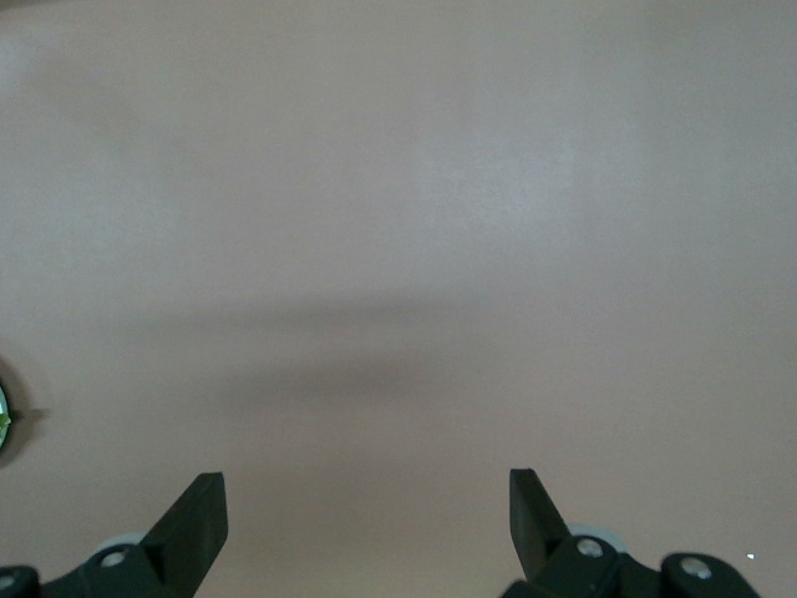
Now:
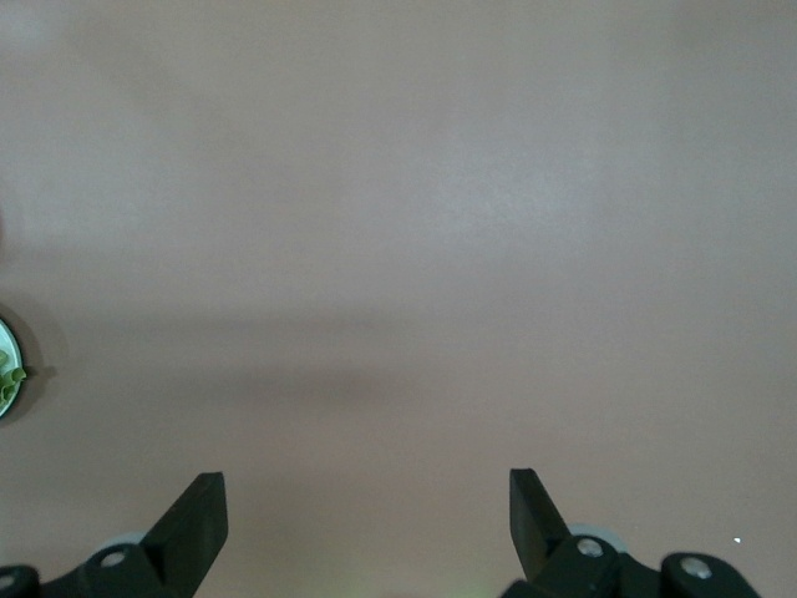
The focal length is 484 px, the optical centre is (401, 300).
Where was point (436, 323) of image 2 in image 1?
[417, 346]
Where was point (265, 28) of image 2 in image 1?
[222, 55]
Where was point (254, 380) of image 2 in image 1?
[237, 413]
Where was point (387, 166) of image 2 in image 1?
[356, 187]
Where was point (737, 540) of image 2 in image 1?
[751, 556]
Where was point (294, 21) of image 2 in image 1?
[250, 46]
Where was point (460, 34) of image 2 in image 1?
[421, 45]
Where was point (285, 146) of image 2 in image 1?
[251, 174]
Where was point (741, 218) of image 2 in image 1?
[733, 217]
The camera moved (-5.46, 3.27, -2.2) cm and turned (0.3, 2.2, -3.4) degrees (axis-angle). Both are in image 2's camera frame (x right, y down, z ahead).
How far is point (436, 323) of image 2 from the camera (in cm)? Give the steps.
Same point in image 1: (417, 346)
Lens distortion: small
With the camera's turn undone = (417, 346) rotated by (-0.3, -2.2, 3.4) degrees = (396, 349)
Parallax in x = 396 - 436 = -40 px
Pixels from centre = 396 - 401 = -5 px
Depth = (focal length × move right - pixels from centre × move ahead) / parallax = (484 × (-5.46) - (-5) × (-2.2)) / (-40) = (-2642.64 - 11) / (-40) = -2653.64 / (-40) = 66.3 cm
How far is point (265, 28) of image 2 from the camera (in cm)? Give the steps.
Same point in image 1: (222, 55)
Lens distortion: small
With the camera's turn undone = (222, 55) rotated by (-0.3, -2.2, 3.4) degrees = (216, 44)
Parallax in x = 216 - 265 = -49 px
Pixels from centre = 216 - 401 = -185 px
Depth = (focal length × move right - pixels from centre × move ahead) / parallax = (484 × (-5.46) - (-185) × (-2.2)) / (-49) = (-2642.64 - 407) / (-49) = -3049.64 / (-49) = 62.2 cm
